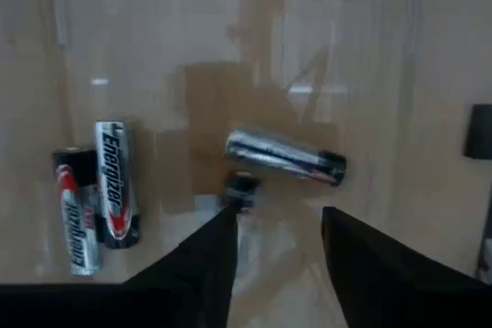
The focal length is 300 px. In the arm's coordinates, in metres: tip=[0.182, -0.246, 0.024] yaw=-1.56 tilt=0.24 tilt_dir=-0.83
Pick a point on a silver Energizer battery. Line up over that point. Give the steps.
Silver Energizer battery: pixel (252, 146)
Going straight down, the gripper lands at: (261, 199)
Error right in the image ≈ -0.006 m
Error up in the image ≈ 0.026 m
Image right, in the arm's axes = (cos(yaw), sin(yaw)) = (cos(-1.56), sin(-1.56)) = (0.011, -1.000)
Image up, in the arm's axes = (-sin(yaw), cos(yaw)) = (1.000, 0.011)
Move = error right × image right + error up × image up = -0.006 × (0.011, -1.000) + 0.026 × (1.000, 0.011) = (0.026, 0.006) m
Goal = tip + move = (0.182, -0.246) + (0.026, 0.006) = (0.208, -0.240) m
Length of the move = √(0.026² + 0.006²) = 0.027 m
Already lined up (within 0.02 m)? 0.027 ≥ 0.02, so no
